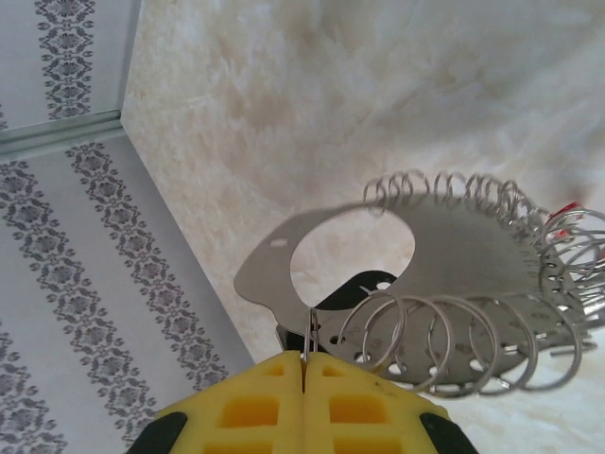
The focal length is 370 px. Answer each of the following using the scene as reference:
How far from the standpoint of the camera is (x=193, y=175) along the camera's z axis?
567mm

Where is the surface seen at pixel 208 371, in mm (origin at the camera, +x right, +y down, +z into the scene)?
(-180, 268, 709)

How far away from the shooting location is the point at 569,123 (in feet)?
0.656

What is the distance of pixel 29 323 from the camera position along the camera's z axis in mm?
596

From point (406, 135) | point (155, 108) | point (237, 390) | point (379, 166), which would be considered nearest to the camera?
point (237, 390)

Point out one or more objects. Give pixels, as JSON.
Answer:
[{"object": "keyring", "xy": [454, 255]}]

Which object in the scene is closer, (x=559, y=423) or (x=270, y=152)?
(x=559, y=423)

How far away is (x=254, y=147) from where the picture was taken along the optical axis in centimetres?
42.0

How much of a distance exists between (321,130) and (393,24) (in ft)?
0.360

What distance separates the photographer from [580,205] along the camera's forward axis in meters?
0.211

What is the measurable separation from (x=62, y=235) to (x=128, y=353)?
239 millimetres

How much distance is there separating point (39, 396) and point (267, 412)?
2.237 ft

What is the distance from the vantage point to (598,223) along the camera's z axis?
0.684 feet

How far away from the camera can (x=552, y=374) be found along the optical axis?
264 mm

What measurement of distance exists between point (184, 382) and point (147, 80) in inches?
20.28

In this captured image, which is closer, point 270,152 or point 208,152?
point 270,152

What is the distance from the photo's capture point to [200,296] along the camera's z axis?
2.440ft

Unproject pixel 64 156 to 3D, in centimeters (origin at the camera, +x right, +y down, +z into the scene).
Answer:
(-45.1, -14.1, 69.8)
